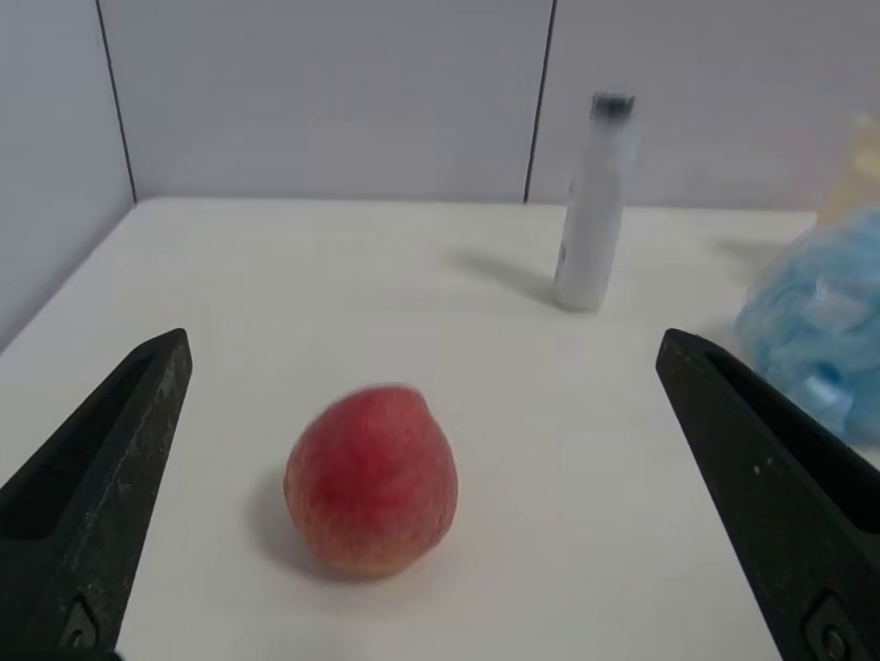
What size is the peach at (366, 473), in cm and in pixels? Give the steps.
Real size ≈ 7.0 cm
Opposite edges: (329, 406), (414, 560)
Size in the image = √((414 − 329)² + (560 − 406)²) = 176 px
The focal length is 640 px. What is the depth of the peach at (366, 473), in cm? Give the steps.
Depth = focal length × real size / size in the image = 640 × 7.0 / 176 = 25.5 cm
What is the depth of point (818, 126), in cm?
60.5
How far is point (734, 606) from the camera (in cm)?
26.4
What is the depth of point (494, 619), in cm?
25.8
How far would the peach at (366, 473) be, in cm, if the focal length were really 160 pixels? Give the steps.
Depth = focal length × real size / size in the image = 160 × 7.0 / 176 = 6.4 cm
